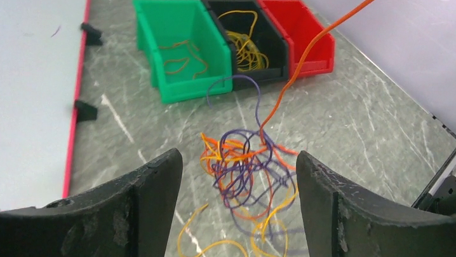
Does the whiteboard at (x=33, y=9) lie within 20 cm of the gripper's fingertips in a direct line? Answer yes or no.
No

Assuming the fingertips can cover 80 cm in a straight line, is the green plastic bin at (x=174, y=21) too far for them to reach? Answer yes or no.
No

